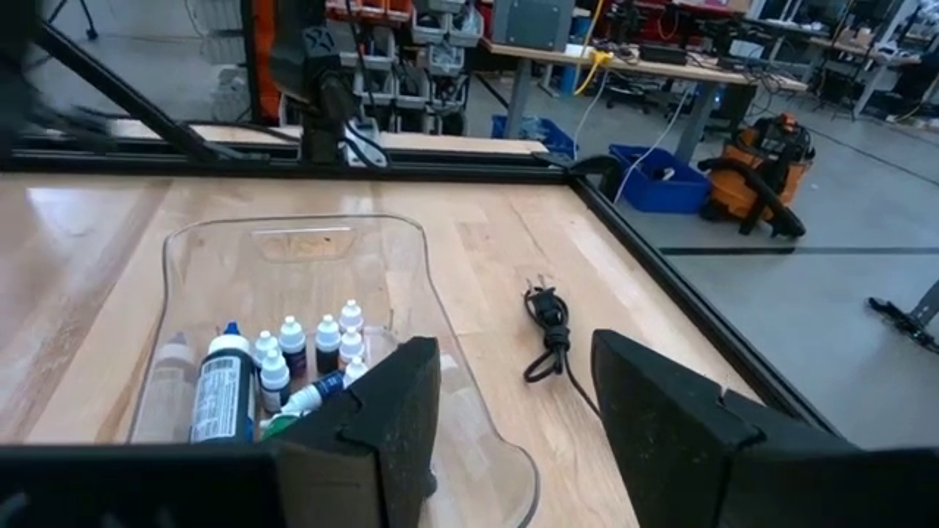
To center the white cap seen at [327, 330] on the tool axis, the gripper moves 114 millimeters left and 106 millimeters down.
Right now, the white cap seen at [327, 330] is 260 millimeters from the gripper tips.
